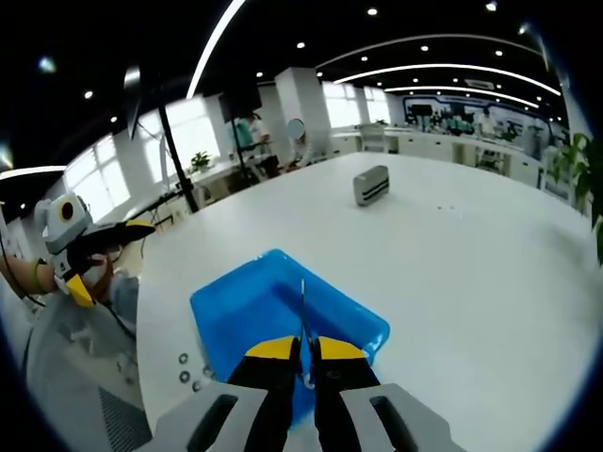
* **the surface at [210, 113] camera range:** 3.192 metres
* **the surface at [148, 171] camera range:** 2.820 metres
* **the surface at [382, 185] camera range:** 0.426 metres
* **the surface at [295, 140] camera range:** 2.177 metres
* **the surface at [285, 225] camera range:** 0.412 metres
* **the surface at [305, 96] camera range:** 3.171 metres
